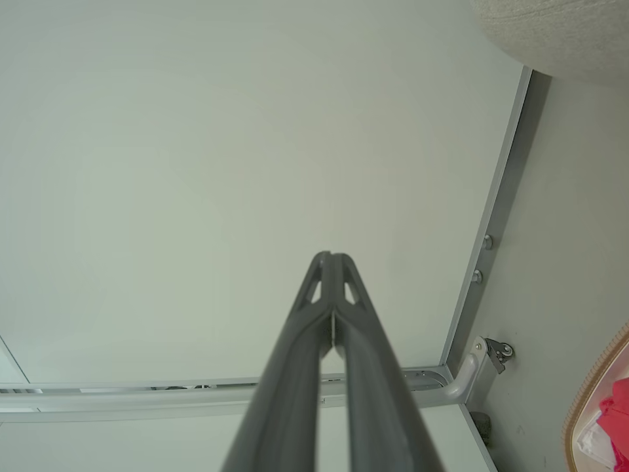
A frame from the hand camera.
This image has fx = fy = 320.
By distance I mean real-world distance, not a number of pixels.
Tell me how far it is between point (534,59) and point (31,442).
1140 mm.

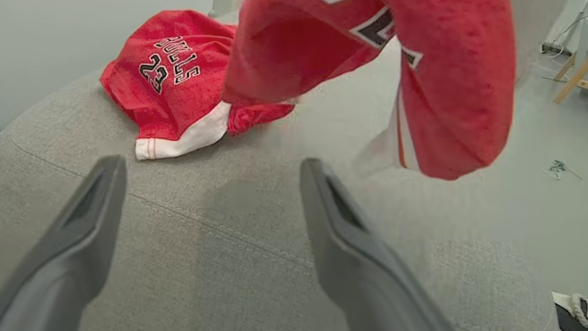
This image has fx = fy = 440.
Tell me how far it is between point (316,10) and point (187,211).
207 mm.

